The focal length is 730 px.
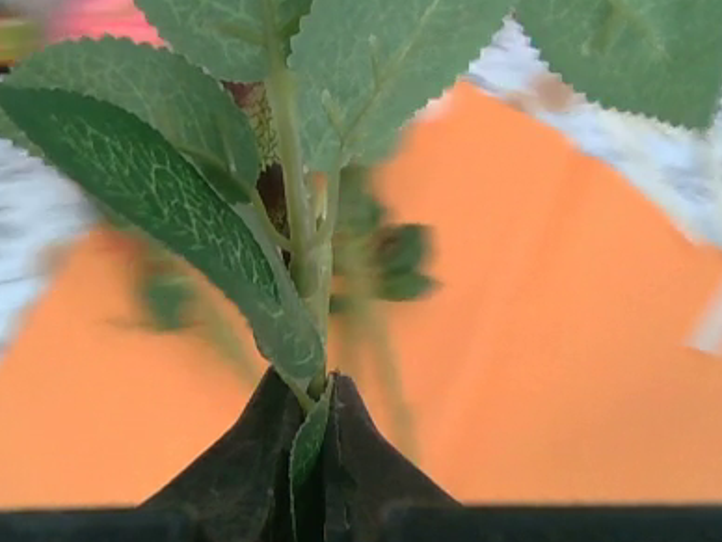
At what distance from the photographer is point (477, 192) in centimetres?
54.7

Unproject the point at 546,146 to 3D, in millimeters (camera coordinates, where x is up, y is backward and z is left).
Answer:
(97, -582, -143)

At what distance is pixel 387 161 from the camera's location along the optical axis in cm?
52.8

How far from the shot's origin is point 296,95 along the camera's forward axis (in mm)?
104

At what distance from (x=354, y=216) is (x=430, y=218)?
6.4cm

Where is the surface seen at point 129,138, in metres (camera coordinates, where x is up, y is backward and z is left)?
(0.017, -0.090, 0.029)

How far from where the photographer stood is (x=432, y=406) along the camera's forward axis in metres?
0.490

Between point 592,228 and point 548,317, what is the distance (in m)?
0.088

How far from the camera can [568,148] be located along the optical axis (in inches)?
23.24

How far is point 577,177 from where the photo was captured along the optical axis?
585mm

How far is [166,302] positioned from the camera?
432 millimetres

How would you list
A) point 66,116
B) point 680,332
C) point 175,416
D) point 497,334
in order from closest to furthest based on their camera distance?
1. point 66,116
2. point 175,416
3. point 497,334
4. point 680,332

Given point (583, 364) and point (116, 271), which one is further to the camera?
point (583, 364)

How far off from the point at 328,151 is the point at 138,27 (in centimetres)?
32.0

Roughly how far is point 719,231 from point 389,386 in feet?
1.079

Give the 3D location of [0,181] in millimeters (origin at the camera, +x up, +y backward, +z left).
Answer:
(55, -432, 221)

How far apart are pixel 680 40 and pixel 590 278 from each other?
0.474m

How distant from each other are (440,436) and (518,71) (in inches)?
11.79

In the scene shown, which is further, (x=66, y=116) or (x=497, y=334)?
(x=497, y=334)

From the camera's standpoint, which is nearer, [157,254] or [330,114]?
[330,114]

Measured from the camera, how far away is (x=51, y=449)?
0.401 m

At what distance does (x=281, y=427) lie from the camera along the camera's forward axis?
10.7 cm

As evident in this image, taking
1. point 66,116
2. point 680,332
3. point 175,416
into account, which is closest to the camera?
point 66,116
